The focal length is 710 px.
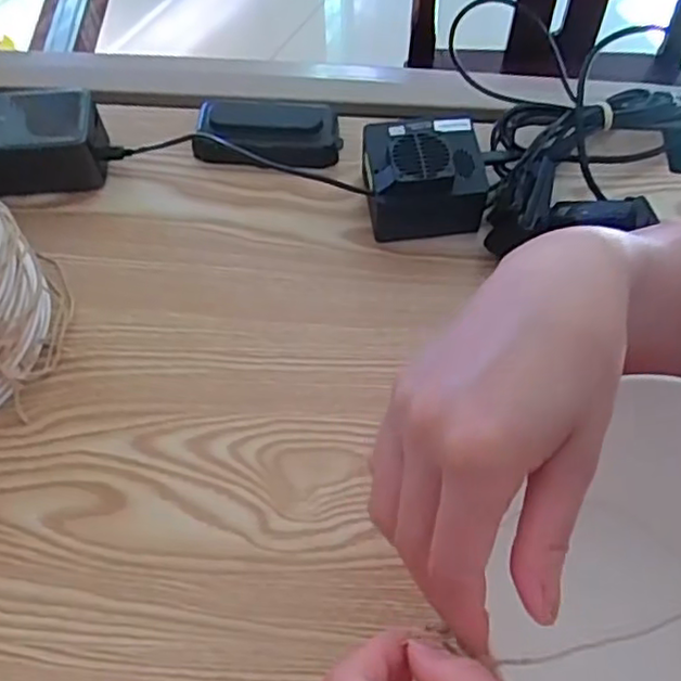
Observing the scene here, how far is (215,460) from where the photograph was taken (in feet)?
1.395

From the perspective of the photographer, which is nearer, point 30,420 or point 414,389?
point 414,389

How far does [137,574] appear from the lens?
39.3 centimetres

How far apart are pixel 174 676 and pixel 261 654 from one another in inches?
1.82

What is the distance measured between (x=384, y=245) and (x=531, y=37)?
751mm

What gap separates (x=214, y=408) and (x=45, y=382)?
0.107 meters

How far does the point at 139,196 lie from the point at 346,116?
0.172 meters

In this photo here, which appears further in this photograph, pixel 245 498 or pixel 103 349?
pixel 103 349

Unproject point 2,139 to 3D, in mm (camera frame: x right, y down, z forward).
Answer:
(-225, -134, 478)

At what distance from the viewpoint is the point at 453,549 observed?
0.231 metres

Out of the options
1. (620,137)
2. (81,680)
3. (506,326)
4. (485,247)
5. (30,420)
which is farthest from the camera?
(620,137)

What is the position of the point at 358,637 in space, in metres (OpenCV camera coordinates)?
(0.009, 0.158, 0.377)

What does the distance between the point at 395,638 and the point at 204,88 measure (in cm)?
47.5

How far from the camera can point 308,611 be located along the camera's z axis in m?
0.384

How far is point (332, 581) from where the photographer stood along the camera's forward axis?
39.2 centimetres

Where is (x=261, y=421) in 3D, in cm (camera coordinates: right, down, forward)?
(-4.8, 5.0, 43.7)

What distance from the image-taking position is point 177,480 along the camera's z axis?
418mm

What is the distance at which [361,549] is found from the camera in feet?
1.313

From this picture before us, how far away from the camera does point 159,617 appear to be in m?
0.381

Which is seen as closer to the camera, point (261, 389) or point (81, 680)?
point (81, 680)

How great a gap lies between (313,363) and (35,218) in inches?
9.17

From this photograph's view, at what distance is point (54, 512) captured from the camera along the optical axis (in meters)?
0.409

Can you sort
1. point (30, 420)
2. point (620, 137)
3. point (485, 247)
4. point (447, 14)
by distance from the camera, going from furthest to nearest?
point (447, 14), point (620, 137), point (485, 247), point (30, 420)
